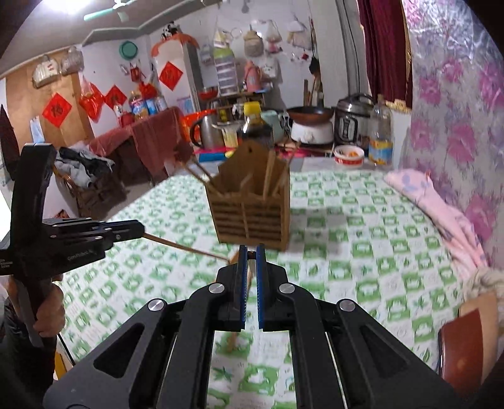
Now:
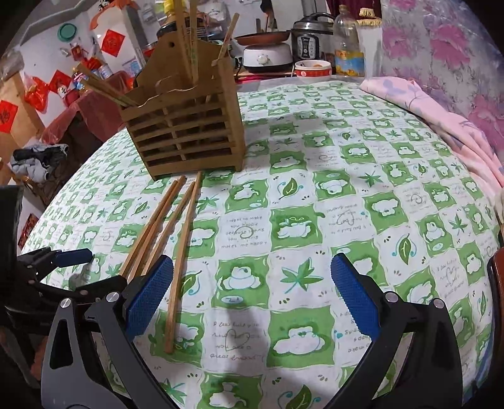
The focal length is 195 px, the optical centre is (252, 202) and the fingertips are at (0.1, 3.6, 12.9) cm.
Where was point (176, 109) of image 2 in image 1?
[250, 207]
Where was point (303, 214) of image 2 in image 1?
[317, 288]
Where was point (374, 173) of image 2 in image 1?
[369, 265]
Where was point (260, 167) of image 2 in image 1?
[297, 252]
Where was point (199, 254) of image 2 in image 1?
[254, 301]
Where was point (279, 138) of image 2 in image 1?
[313, 231]
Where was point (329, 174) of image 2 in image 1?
[339, 264]
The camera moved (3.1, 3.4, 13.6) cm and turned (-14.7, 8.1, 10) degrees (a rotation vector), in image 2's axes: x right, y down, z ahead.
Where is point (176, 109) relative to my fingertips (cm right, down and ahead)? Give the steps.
Same point in image 1: (250, 207)
Lens distortion: too large to triangulate
Depth ≈ 19.3 cm
Right of the camera ≈ -8.7 cm
Down from the camera ≈ -10.6 cm
Offset = (right, down, depth) − fingertips = (-8.7, -10.6, 19.3) − (0.1, 3.6, 12.9) = (-8.8, -14.2, 6.4) cm
Between the fingers? no
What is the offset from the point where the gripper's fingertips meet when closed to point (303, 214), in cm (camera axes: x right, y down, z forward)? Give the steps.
Same point in image 1: (317, 288)
Lens distortion: too large to triangulate
Depth ≈ 17.5 cm
Right of the camera ≈ 4.7 cm
Down from the camera ≈ 1.2 cm
Offset = (right, down, depth) − fingertips = (4.7, 1.2, 17.5) − (0.1, 3.6, 12.9) = (4.6, -2.4, 4.6) cm
Between the fingers? no
